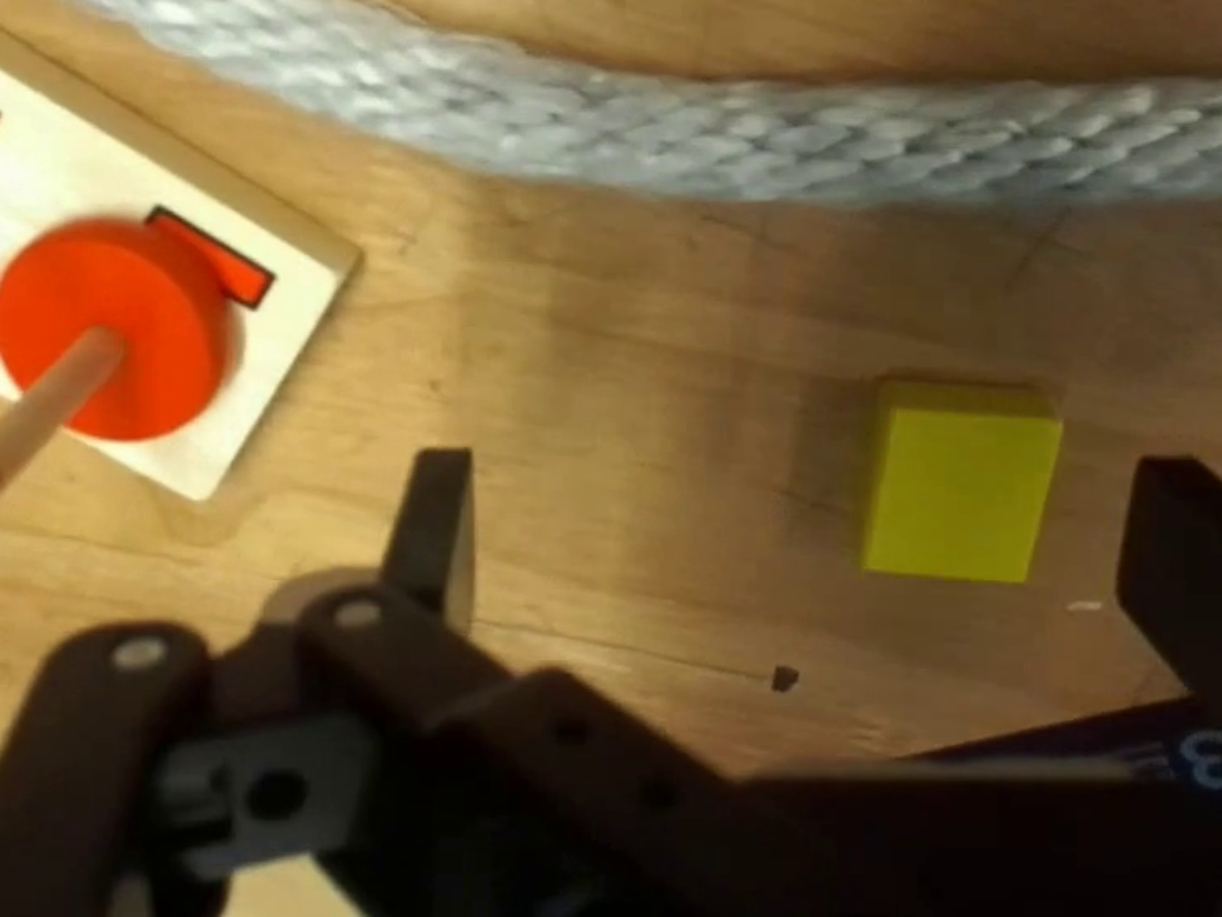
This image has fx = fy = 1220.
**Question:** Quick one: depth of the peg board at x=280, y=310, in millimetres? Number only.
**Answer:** 192

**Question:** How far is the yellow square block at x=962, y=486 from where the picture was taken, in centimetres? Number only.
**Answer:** 19.4

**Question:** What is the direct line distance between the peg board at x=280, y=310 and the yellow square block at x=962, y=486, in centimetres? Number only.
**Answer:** 11.1

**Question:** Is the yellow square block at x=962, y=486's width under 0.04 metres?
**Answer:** yep

